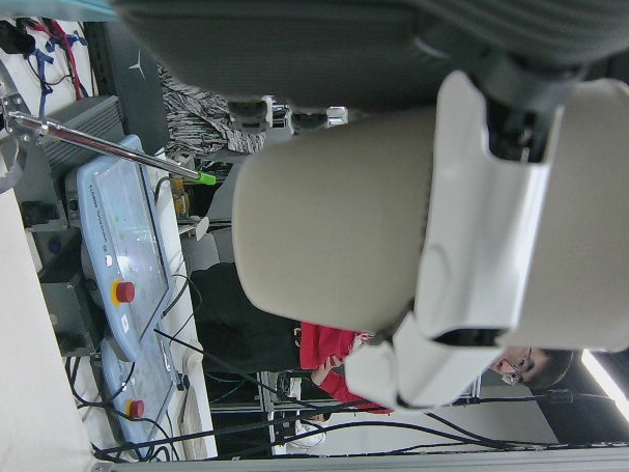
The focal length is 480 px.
Estimate the true distance between the spot at (381, 210) and the spot at (429, 183).
Answer:
around 1 cm
What's the depth of the spot at (381, 210) in this frame?
Answer:
around 10 cm
Please tell me whether the spot at (182, 57) or the spot at (65, 275) is farther from the camera.
Answer:
the spot at (65, 275)
Estimate depth: the spot at (429, 183).
Answer:
around 10 cm
So how far away from us is the spot at (456, 211) in this picture?
Answer:
around 8 cm
Find the distance between the spot at (497, 315) and the camera.
Answer:
around 9 cm
For this image, determine the depth of the spot at (425, 211).
Answer:
around 10 cm
